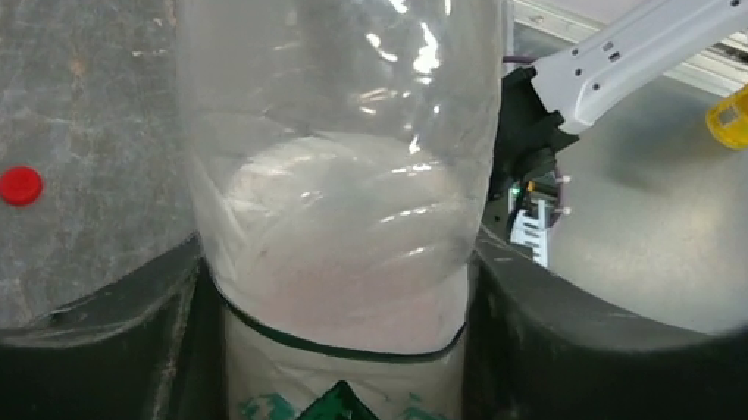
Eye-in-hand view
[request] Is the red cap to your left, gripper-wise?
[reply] Yes
